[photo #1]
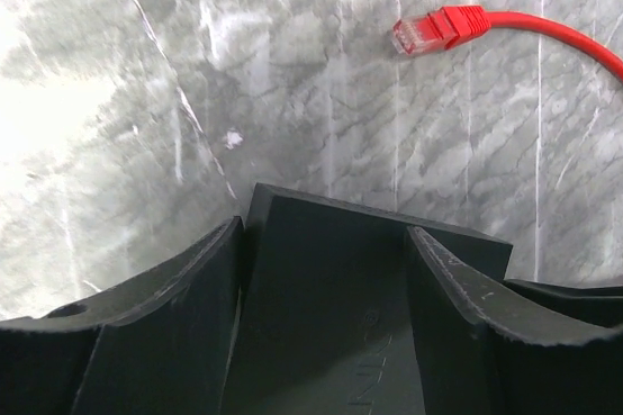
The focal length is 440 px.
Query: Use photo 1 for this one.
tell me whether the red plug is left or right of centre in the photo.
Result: right
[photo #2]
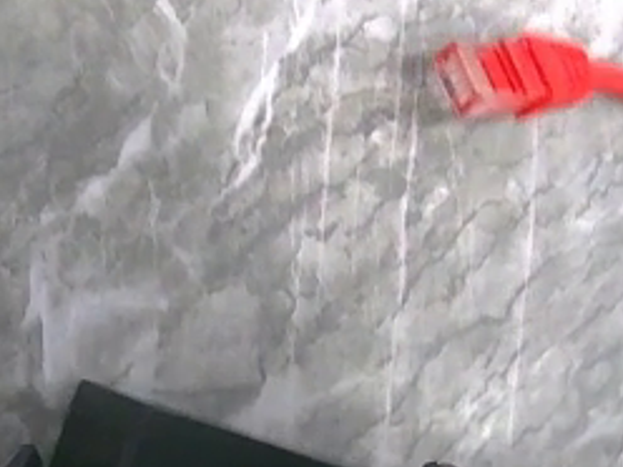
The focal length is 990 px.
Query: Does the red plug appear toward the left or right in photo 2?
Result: right
